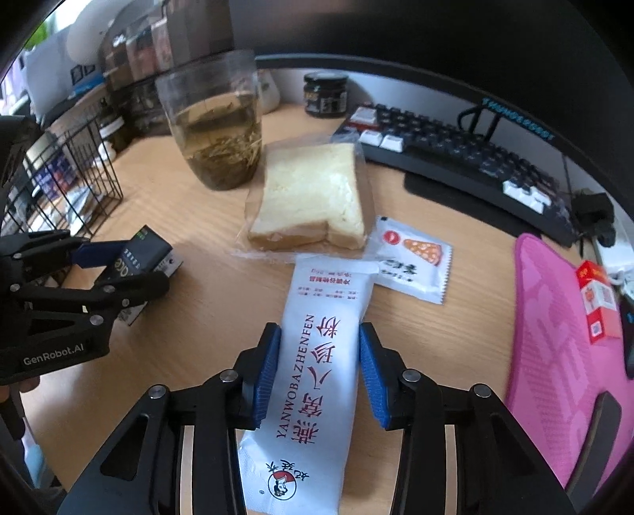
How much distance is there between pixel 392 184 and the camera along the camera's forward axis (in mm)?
216

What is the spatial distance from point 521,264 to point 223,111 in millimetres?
275

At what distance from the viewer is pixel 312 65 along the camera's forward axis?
0.164m

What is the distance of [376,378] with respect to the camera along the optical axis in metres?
0.080

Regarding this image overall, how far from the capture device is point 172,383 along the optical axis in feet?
0.395

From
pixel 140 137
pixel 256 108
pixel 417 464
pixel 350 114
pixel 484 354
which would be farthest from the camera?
pixel 140 137

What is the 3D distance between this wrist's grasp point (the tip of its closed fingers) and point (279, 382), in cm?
3.4

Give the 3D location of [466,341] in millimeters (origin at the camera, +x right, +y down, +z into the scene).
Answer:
(98, 49, 132)

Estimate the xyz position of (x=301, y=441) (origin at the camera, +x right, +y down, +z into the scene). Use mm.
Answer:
(-6, 75, 85)

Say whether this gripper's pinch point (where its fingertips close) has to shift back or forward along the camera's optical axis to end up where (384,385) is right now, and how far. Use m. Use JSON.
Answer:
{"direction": "back", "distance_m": 0.057}

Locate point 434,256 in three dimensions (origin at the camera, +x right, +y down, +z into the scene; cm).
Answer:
(8.7, -0.8, 16.5)

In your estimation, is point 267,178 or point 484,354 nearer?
point 484,354

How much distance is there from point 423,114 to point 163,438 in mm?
404

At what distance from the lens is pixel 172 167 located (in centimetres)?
25.2

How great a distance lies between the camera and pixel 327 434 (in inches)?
3.42

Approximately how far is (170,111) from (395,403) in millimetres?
225

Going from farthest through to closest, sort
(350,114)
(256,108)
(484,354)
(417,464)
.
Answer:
(350,114), (256,108), (484,354), (417,464)

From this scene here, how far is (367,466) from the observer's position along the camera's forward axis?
3.78 inches

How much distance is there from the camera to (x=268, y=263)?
169 mm

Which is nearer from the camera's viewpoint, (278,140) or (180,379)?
(180,379)

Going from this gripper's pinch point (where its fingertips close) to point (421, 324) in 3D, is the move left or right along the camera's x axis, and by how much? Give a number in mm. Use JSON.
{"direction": "right", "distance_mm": 65}

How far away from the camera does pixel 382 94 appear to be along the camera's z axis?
284 mm

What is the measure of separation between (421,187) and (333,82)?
7.86 inches

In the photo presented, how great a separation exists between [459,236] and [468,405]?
157mm

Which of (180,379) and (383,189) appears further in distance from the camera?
(383,189)

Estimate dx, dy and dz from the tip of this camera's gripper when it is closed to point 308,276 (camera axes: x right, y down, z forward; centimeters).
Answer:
(-0.5, -3.1, 1.0)

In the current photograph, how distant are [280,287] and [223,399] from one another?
0.098 m
